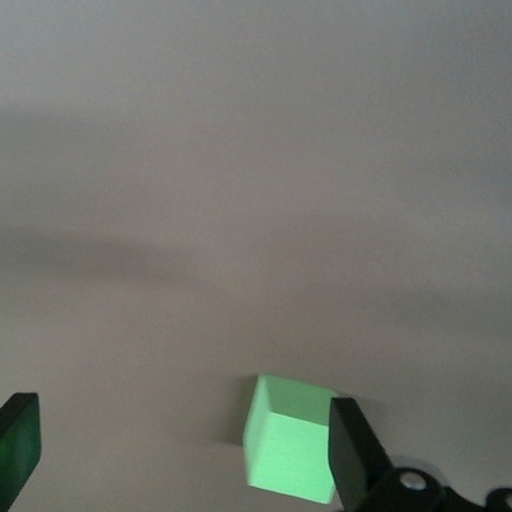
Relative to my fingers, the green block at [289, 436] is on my right.
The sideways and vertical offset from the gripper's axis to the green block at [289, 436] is 6 cm right and 9 cm down.
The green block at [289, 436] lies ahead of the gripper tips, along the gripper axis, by 16 cm.
